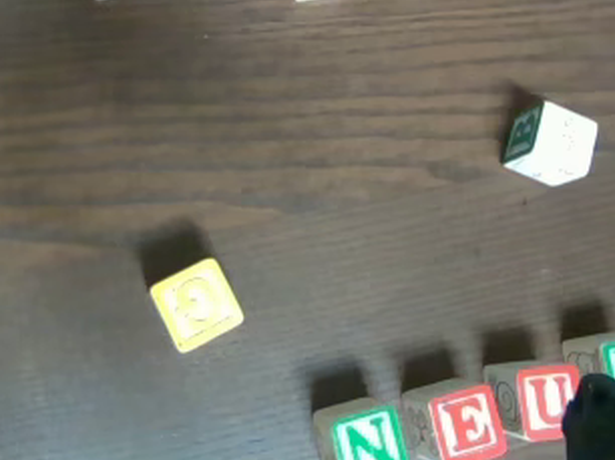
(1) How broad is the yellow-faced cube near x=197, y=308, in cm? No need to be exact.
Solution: 3cm
